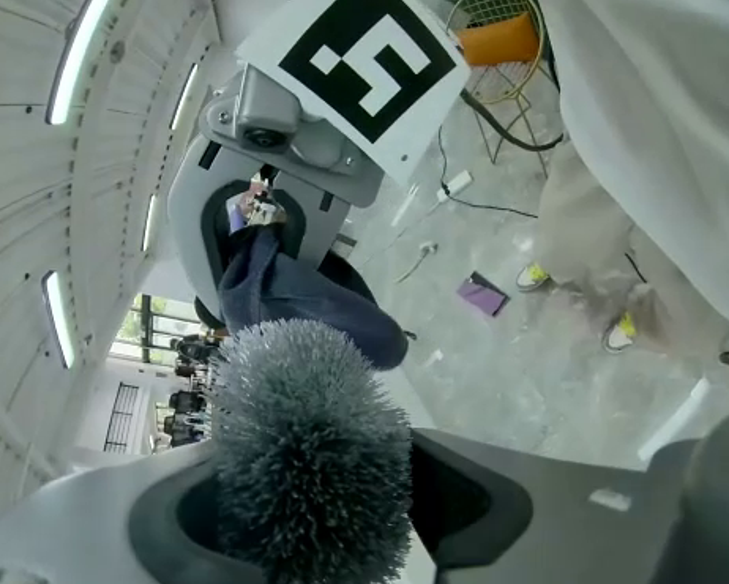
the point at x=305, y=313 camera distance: 5.5 in.
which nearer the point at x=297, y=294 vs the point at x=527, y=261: The point at x=297, y=294.
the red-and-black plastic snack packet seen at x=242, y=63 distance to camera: Not in the image.
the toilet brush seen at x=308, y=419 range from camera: 2.6 in.
